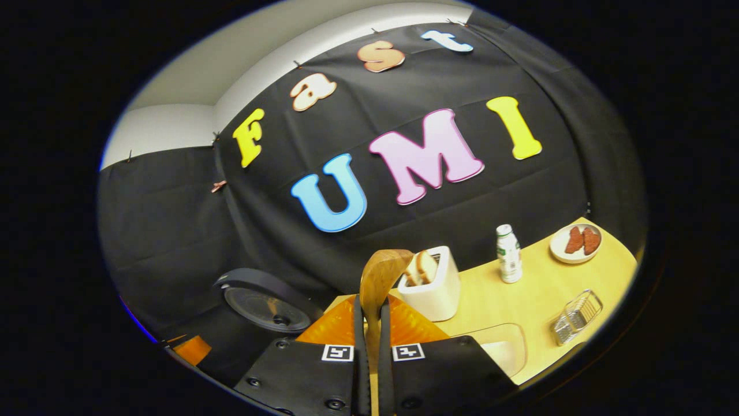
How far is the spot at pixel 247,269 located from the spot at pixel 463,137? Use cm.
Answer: Around 81cm.
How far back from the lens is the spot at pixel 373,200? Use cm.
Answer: It's about 74cm away.
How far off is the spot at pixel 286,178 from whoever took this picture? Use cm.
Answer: Somewhere near 79cm.
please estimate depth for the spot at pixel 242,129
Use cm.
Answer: 78cm from the camera.
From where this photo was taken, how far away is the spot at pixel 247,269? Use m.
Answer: Close to 0.27m.
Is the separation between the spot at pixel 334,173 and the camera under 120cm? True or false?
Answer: True.
